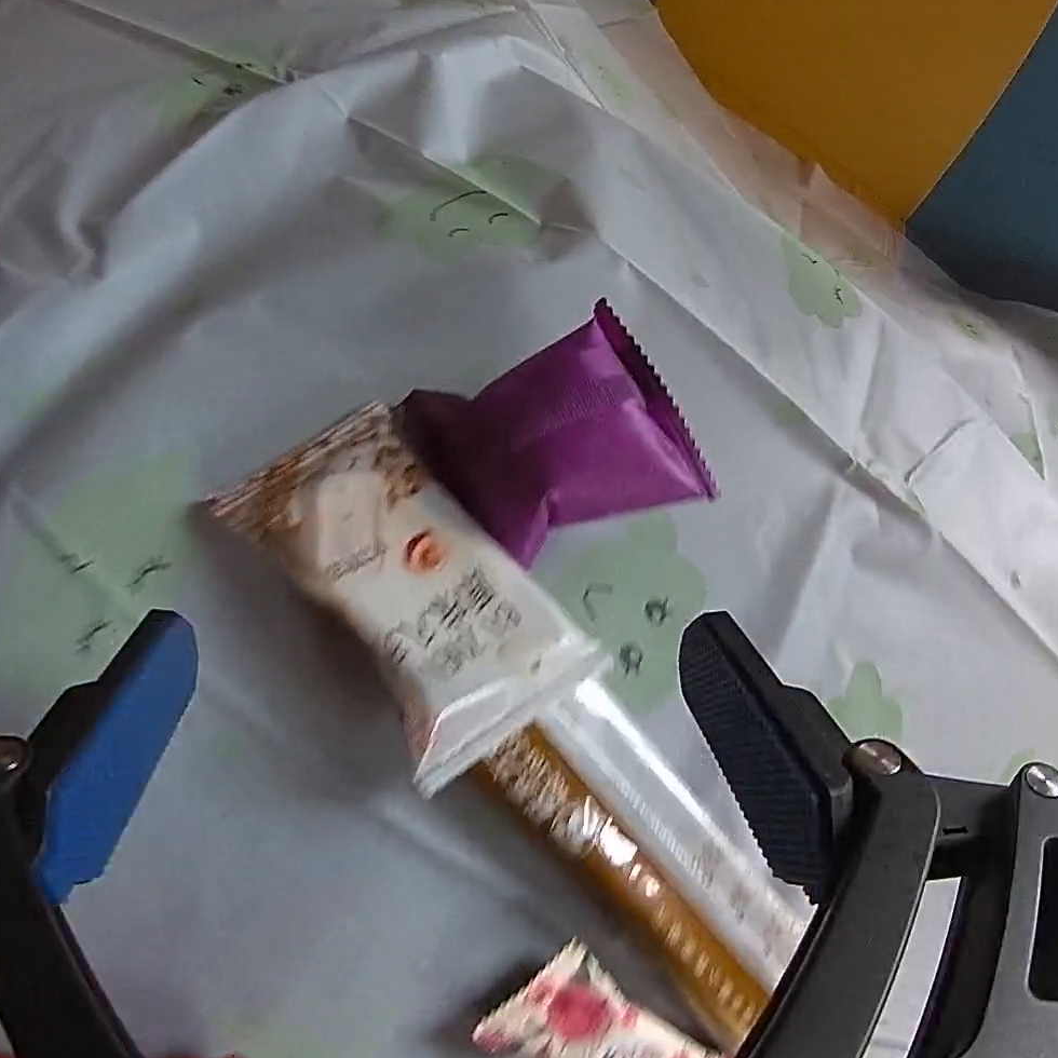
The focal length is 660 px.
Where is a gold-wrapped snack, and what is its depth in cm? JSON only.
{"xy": [528, 771], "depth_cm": 13.4}
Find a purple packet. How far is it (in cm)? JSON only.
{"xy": [577, 434], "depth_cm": 14.7}
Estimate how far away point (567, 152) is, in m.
0.229
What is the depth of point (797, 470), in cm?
19.0
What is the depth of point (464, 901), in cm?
12.8
